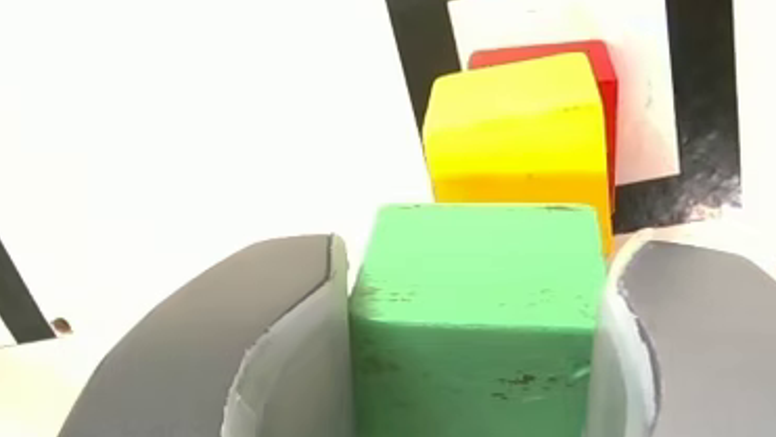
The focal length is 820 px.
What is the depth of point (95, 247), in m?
0.31
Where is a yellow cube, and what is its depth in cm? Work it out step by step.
Location: (521, 126)
Endpoints: (424, 160), (608, 146)
Apparent size = √((608 − 424)² + (160 − 146)²) = 185 px
True size ≈ 4.0 cm
Depth = focal length × true size ÷ apparent size = 820 × 4.0 ÷ 185 = 17.7 cm
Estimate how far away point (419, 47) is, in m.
0.25
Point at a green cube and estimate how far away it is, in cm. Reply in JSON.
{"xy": [482, 352], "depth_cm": 10.9}
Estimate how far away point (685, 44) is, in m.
0.24
